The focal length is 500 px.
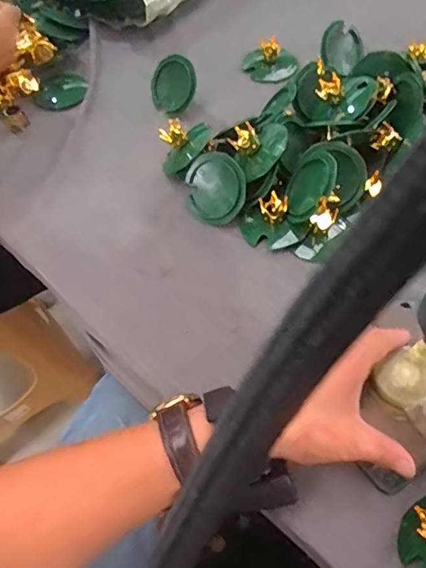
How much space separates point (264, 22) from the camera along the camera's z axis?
30.55 inches

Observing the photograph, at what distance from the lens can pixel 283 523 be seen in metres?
0.408

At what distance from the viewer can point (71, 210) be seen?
22.69 inches

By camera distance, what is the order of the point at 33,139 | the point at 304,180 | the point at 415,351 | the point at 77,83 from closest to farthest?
the point at 415,351 < the point at 304,180 < the point at 33,139 < the point at 77,83

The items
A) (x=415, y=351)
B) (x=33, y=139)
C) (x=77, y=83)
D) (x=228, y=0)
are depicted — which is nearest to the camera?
(x=415, y=351)

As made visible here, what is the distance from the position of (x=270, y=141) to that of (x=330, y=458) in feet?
1.137

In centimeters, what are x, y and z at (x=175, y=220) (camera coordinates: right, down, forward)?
(-4.1, -7.1, 55.5)

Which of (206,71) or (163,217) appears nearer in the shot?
(163,217)

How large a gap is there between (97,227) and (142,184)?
3.00 inches

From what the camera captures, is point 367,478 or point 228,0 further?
point 228,0

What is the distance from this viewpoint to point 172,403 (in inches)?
14.15

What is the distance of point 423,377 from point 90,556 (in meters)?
0.280

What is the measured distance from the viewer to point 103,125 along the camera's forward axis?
25.73 inches

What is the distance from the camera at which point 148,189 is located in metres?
0.582

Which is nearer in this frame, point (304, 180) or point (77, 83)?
point (304, 180)

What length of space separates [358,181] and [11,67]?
0.533m

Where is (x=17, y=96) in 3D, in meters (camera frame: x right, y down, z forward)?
(-0.279, -0.267, 0.703)

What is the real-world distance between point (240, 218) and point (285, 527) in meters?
0.299

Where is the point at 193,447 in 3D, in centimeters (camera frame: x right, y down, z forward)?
(-1.3, 10.9, 33.4)

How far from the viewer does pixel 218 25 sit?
779 mm

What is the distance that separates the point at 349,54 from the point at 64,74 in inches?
16.10

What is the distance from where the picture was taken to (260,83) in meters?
0.706

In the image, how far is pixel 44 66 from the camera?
0.721 m
